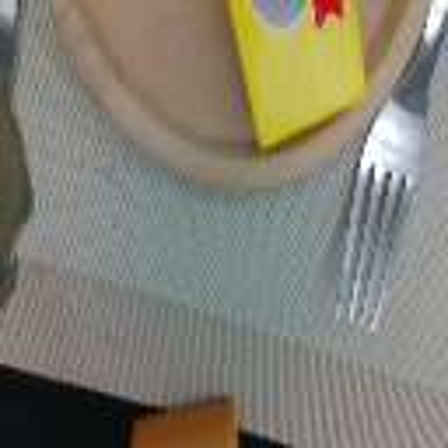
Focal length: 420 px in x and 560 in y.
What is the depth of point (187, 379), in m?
0.200
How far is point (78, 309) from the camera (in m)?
0.190
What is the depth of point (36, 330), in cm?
19.3
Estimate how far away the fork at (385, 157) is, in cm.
15.4
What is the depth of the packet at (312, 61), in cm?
12.1
